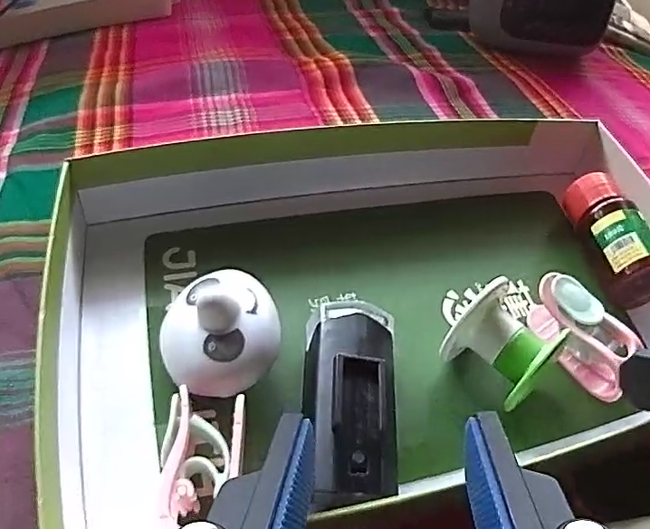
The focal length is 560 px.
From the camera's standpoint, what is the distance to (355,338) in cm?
16.5

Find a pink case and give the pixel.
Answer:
(577, 331)

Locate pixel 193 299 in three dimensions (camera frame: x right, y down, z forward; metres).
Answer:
(-0.042, 0.011, 0.176)

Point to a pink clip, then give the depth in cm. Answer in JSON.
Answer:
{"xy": [196, 458], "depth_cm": 14.3}

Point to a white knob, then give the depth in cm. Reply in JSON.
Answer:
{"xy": [219, 336], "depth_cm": 16.5}

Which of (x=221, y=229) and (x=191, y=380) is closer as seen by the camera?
(x=191, y=380)

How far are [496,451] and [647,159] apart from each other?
28.1 centimetres

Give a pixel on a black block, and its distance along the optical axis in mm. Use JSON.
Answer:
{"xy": [350, 395], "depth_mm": 153}

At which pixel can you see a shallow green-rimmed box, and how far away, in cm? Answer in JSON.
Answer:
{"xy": [296, 159], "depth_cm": 22.3}

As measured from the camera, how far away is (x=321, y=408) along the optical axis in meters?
0.15

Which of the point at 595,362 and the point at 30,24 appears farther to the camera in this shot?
the point at 30,24

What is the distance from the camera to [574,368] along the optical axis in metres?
0.18

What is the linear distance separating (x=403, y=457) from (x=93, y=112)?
9.24 inches

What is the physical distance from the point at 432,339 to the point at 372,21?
287 mm

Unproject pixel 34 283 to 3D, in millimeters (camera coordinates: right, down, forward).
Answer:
(-115, 6, 199)

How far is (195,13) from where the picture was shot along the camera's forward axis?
38.3 centimetres

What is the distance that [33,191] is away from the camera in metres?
0.23

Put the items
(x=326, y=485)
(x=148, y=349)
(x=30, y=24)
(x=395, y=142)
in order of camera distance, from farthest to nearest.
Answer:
(x=30, y=24) > (x=395, y=142) > (x=148, y=349) > (x=326, y=485)

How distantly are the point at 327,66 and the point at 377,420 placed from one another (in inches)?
9.43

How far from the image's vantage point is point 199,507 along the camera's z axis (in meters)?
0.14

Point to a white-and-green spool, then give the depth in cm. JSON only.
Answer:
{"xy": [495, 341], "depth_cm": 16.8}

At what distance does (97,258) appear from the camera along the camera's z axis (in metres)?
0.21

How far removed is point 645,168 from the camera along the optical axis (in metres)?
0.29
